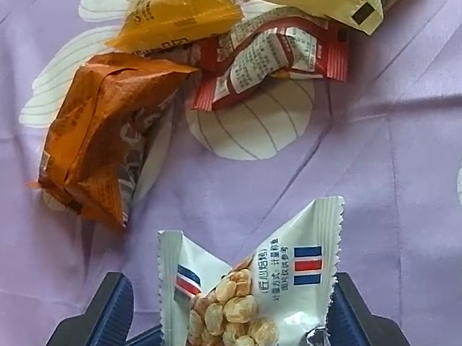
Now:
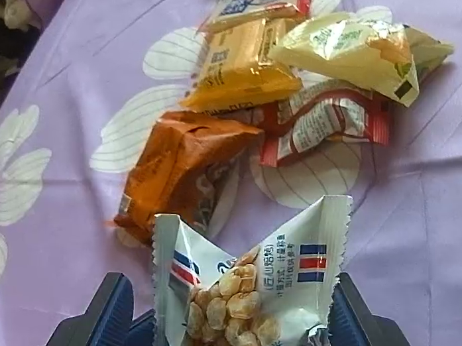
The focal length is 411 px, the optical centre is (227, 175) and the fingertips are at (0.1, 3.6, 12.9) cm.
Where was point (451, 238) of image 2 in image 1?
[425, 197]
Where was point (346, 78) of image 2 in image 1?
[295, 5]
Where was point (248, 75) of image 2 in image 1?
[180, 6]
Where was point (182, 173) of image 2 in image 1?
[99, 122]
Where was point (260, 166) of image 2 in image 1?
[194, 110]
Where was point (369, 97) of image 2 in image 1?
[323, 26]
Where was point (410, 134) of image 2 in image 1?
[374, 69]
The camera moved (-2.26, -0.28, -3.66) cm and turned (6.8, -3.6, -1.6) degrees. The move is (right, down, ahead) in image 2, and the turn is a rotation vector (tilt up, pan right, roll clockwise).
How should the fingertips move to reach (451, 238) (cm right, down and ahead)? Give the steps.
Match in image 1: (425, 197)
Lens distortion: too large to triangulate
Depth by eye ≈ 17.7 cm
Right of the camera ≈ 11.0 cm
Down from the camera ≈ 3.1 cm
Offset = (right, down, depth) - fingertips = (11.0, 3.1, 17.7) - (0.1, 3.6, 12.9) = (10.9, -0.5, 4.8) cm
Between the fingers? no
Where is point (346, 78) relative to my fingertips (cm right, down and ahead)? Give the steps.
Match in image 1: (295, 5)
Lens distortion: too large to triangulate
Depth by eye ≈ 22.1 cm
Right of the camera ≈ 6.7 cm
Down from the camera ≈ -5.5 cm
Offset = (right, down, depth) - fingertips = (6.7, -5.5, 22.1) - (0.1, 3.6, 12.9) = (6.6, -9.1, 9.2) cm
Between the fingers? no
